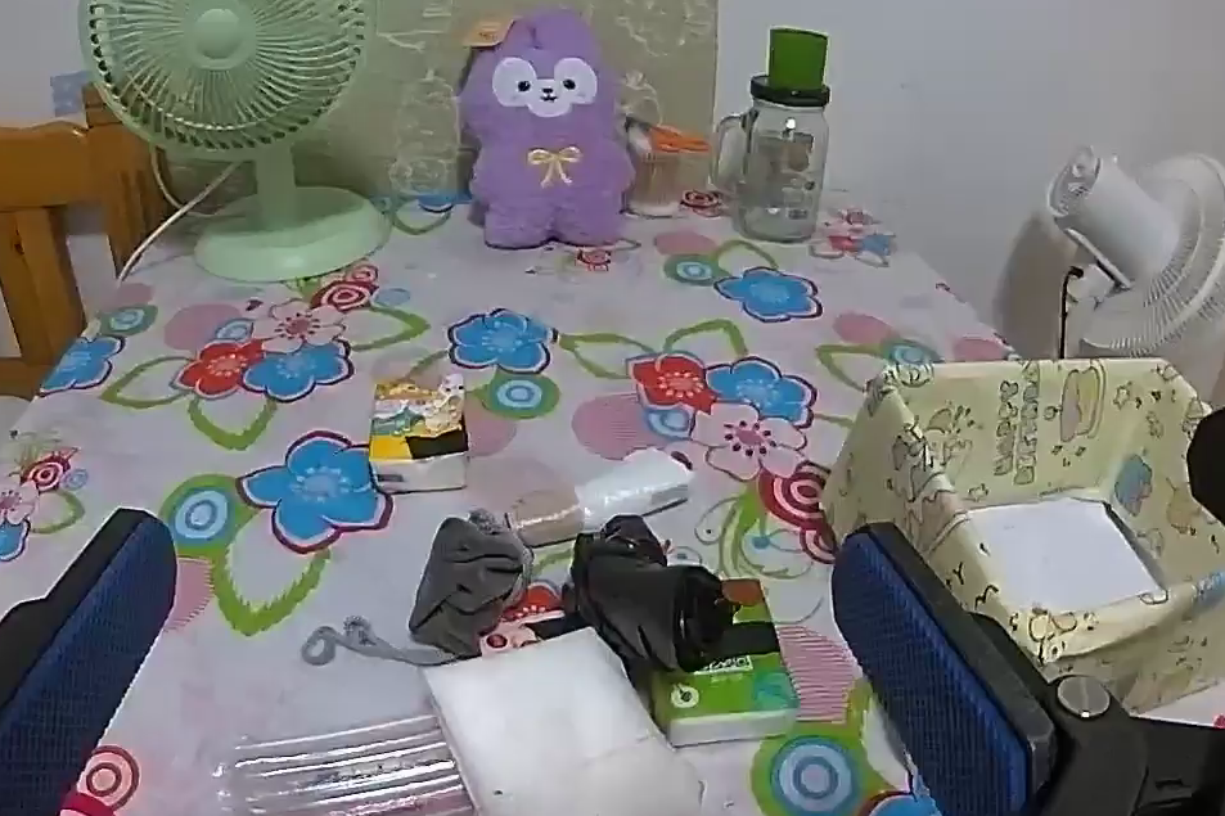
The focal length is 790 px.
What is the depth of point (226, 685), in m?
0.289
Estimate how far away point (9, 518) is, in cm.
36.5
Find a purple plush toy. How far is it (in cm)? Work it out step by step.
Position in the image: (553, 172)
Endpoints: (476, 138), (621, 120)
Size in pixels = sqrt((621 - 476)**2 + (138 - 120)**2) = 146 px
Physical size ~ 12.8 cm
Distance from the camera = focal length * physical size / size in pixels = 790 * 12.8 / 146 = 69.3 cm
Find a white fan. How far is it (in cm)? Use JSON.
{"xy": [1174, 242], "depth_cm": 64.2}
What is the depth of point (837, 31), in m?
0.737
